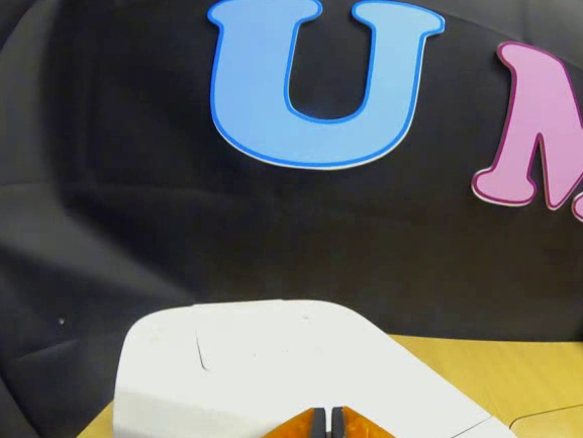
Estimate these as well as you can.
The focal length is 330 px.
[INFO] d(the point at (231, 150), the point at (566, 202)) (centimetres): 54.1
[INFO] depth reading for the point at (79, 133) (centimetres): 46.7
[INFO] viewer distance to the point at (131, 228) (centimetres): 52.2
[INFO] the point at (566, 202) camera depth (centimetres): 39.4
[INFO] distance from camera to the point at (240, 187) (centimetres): 46.8
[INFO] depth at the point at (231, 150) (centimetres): 44.7
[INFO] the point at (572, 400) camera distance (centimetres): 31.8
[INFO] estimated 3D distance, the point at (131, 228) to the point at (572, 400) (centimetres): 87.2
